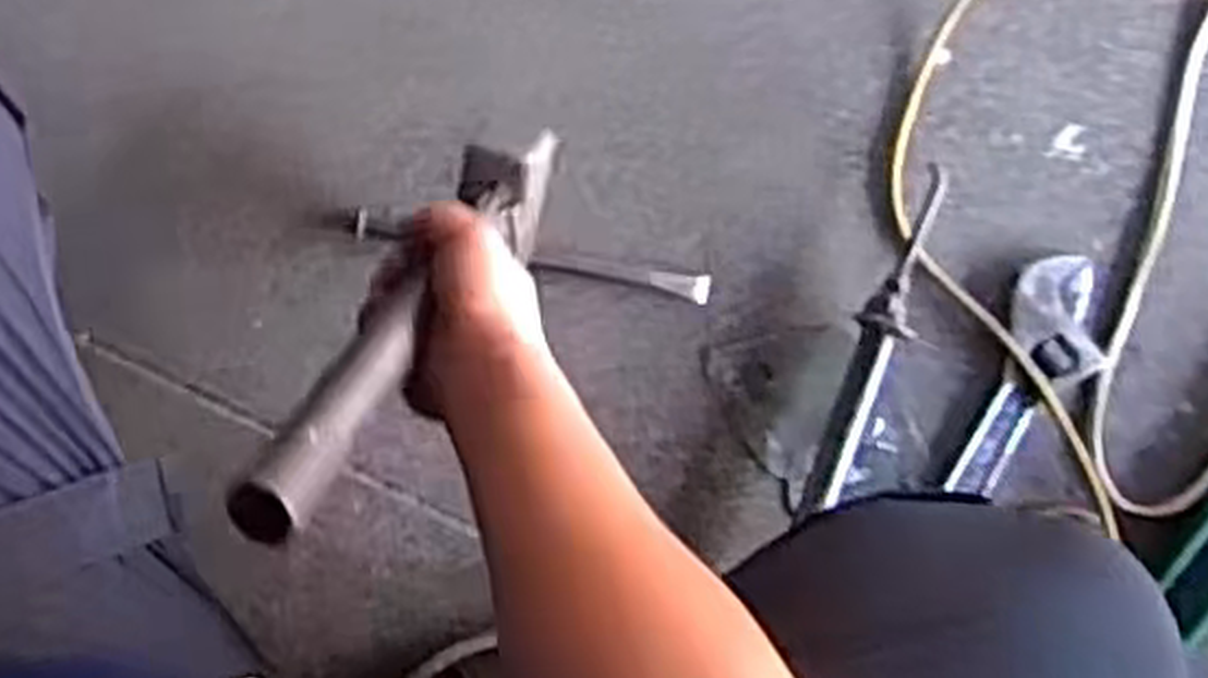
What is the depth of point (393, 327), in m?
0.681
